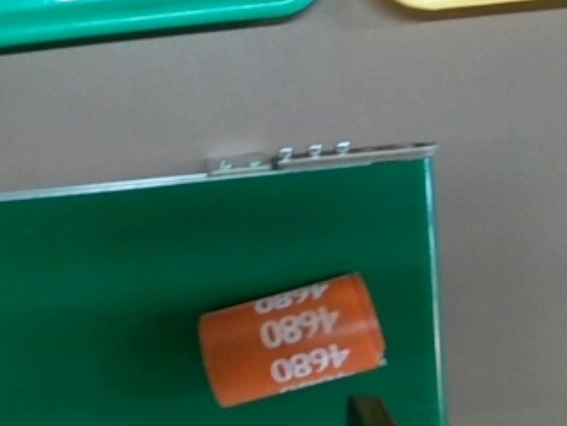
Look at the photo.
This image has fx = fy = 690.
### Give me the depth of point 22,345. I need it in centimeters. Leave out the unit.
34.6

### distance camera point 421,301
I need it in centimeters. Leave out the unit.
36.4

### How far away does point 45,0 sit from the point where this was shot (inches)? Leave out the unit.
14.9

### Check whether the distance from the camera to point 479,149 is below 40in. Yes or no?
yes

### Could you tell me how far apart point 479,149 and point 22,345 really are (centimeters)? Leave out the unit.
28.2

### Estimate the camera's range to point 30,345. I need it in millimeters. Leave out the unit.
347

